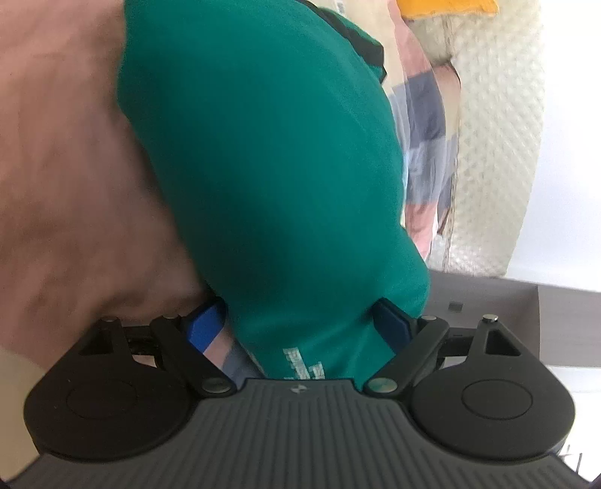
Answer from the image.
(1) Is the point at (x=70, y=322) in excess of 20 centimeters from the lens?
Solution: no
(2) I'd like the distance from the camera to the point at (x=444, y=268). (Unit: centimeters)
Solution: Roughly 132.4 centimeters from the viewpoint.
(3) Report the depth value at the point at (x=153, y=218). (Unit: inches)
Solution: Roughly 4.5 inches from the viewpoint.
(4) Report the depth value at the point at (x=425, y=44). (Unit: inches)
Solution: It's 26.4 inches away.
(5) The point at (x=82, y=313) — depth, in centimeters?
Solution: Close to 8.4 centimeters.
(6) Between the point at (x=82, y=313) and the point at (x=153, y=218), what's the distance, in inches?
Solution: They're about 2.1 inches apart.
